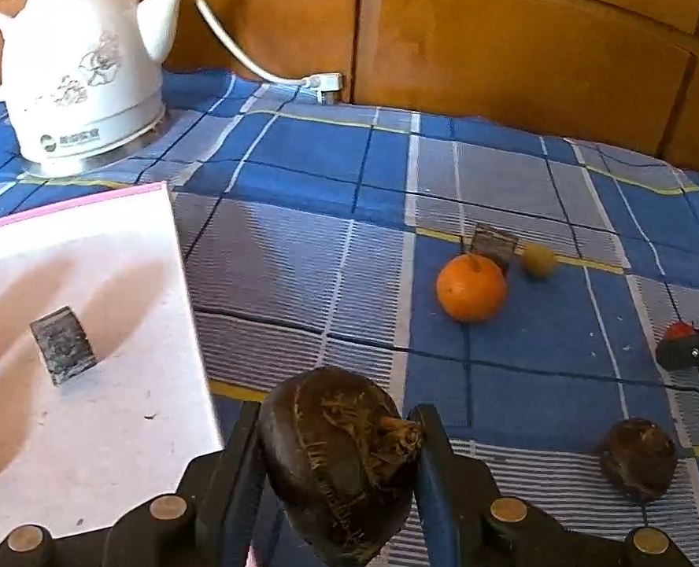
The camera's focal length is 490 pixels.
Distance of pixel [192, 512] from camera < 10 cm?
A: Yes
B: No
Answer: A: Yes
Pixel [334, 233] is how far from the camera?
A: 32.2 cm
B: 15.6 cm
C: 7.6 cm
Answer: A: 32.2 cm
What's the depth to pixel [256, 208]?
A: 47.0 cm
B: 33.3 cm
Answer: B: 33.3 cm
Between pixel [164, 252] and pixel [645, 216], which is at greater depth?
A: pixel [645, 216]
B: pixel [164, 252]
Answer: A: pixel [645, 216]
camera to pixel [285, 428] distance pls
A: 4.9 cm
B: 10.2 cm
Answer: B: 10.2 cm
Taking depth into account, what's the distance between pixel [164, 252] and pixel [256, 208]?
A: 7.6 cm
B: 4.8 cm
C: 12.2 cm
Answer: A: 7.6 cm
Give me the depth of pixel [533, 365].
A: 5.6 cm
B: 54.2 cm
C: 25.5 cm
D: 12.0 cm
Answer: C: 25.5 cm
